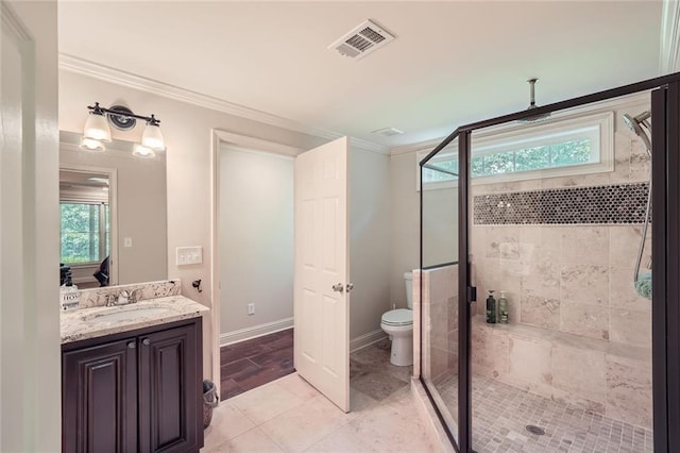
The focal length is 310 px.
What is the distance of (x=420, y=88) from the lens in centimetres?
225

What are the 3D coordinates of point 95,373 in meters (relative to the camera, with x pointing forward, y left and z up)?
(1.50, 1.19, -0.71)

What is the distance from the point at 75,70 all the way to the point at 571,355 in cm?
388

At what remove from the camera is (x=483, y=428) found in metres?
2.01

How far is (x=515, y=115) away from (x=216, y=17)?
5.09 ft

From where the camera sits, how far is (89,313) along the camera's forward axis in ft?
5.97

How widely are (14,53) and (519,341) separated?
314cm

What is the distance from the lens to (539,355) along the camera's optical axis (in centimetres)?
248

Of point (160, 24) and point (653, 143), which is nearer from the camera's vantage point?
point (653, 143)

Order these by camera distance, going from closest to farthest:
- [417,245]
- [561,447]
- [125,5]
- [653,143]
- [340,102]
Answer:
[653,143] < [125,5] < [561,447] < [340,102] < [417,245]

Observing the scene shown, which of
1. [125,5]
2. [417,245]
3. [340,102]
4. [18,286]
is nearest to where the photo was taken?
[18,286]

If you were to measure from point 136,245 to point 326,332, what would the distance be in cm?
155

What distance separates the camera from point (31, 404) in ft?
1.66

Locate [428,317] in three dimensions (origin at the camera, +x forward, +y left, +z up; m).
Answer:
(2.59, -0.74, -0.76)

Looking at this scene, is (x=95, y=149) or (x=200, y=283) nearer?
(x=95, y=149)

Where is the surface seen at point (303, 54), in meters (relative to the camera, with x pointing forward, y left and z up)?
(1.81, 0.21, 1.00)

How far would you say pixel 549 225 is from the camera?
8.82 feet

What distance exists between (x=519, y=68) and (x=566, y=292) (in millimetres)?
1847

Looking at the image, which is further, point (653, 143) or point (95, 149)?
point (95, 149)

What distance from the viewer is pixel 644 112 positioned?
1392 millimetres

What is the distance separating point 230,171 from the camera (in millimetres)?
3646

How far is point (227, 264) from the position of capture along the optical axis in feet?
12.0

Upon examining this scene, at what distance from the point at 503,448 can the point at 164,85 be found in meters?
3.22
